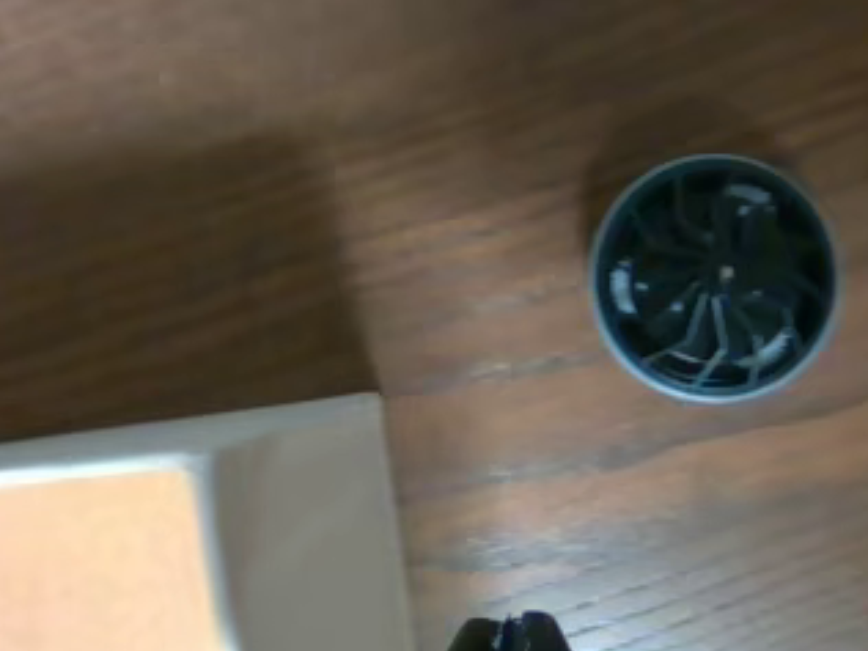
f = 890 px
Query: If the camera stays put, does the round black spoked wheel need to go right or left to end up horizontally centred?
Result: Left.
Query: Is the round black spoked wheel narrow enough for fingers limited to a 2.1 cm opening?
Result: No.
